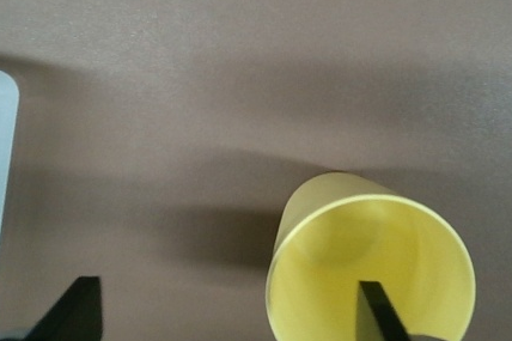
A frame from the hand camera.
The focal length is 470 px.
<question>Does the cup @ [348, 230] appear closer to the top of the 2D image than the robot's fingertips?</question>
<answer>Yes</answer>
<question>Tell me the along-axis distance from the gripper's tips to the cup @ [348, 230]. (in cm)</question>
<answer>7.8 centimetres</answer>
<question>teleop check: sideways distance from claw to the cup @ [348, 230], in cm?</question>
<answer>Right 5.7 centimetres</answer>
